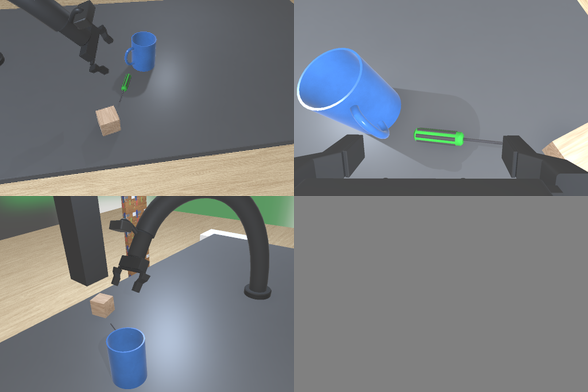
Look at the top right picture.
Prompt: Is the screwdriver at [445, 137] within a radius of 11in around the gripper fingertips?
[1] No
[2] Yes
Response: [2] Yes

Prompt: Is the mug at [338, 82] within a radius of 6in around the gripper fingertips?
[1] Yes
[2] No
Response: [2] No

